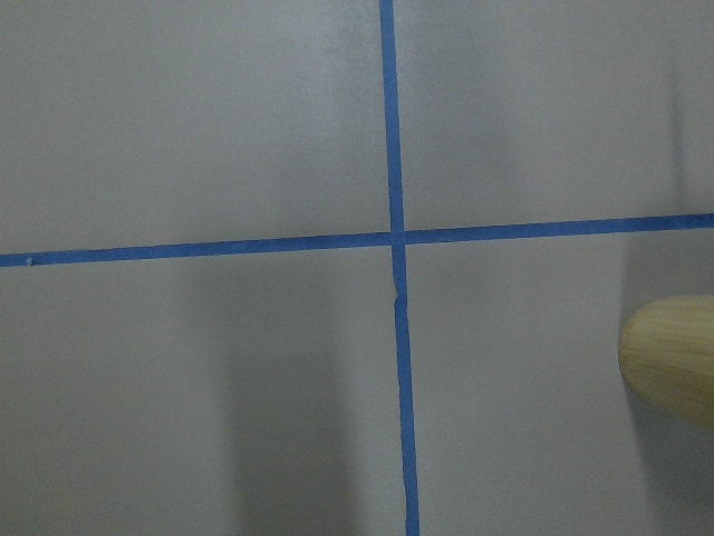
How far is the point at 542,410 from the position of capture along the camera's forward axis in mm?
373

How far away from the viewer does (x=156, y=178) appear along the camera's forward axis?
40.0cm

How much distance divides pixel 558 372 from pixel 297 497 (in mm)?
213

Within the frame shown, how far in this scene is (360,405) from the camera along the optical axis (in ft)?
1.258

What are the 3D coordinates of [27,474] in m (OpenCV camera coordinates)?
(-0.259, 0.162, 0.402)

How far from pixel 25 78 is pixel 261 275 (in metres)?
0.249

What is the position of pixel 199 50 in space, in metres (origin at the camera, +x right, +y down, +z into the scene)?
(-0.124, -0.167, 0.400)

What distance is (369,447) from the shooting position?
0.382 meters

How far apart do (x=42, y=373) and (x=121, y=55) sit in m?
0.257

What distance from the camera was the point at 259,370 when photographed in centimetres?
39.0

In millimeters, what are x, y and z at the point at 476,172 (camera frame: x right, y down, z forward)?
(88, -69, 382)

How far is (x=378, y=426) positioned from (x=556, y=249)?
0.602 ft

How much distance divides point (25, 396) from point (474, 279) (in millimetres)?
360

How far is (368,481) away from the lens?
38.1 centimetres

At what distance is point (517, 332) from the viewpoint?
1.234ft

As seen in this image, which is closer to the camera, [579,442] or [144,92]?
[579,442]

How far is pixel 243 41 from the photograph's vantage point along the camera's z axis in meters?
0.398

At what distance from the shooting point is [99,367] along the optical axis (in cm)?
39.9

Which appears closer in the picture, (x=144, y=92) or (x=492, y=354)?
(x=492, y=354)

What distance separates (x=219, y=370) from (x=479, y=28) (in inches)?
12.71
